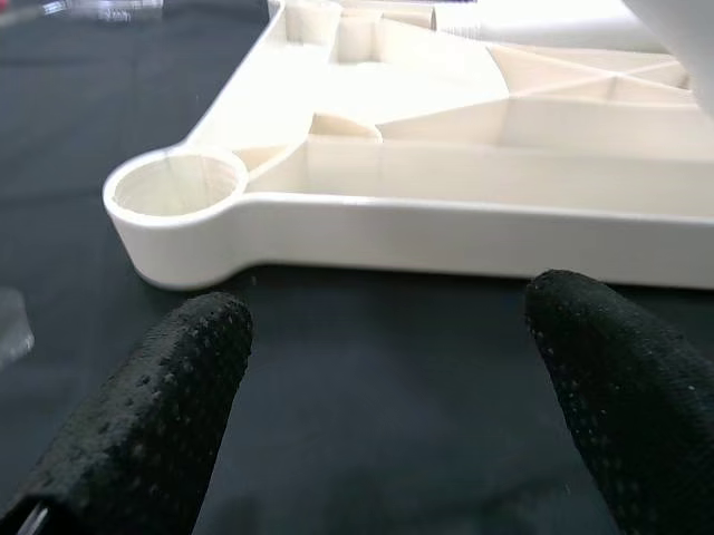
Between the spot at (113, 188) and the spot at (611, 412), which is nearer the lens?
(A) the spot at (611, 412)
(B) the spot at (113, 188)
(A)
Tell me the distance from the camera to the spot at (304, 321).
(A) 0.162 meters
(B) 0.401 meters
(C) 0.255 meters
(D) 0.103 meters
(A)
Give me the range from the camera to the spot at (187, 448).
(A) 0.068 meters
(B) 0.101 meters
(A)
the spot at (447, 258) further from lens than the spot at (404, 25)
(A) Yes
(B) No
(B)
The spot at (94, 147) is less than 0.6 meters from camera, true?
(A) Yes
(B) No
(A)
If I drew a straight line from the spot at (447, 258) to the spot at (113, 188), how long would it be?
(A) 0.128 meters
(B) 0.184 meters
(A)
What's the distance between the spot at (187, 448) and the spot at (611, 412)?
(A) 0.041 meters
(B) 0.066 meters
(C) 0.025 meters
(D) 0.107 meters
(B)
In the actual world, the spot at (304, 321) is how far from the spot at (94, 147)?
(A) 0.089 meters
(B) 0.175 meters
(C) 0.675 meters
(D) 0.344 meters
(B)
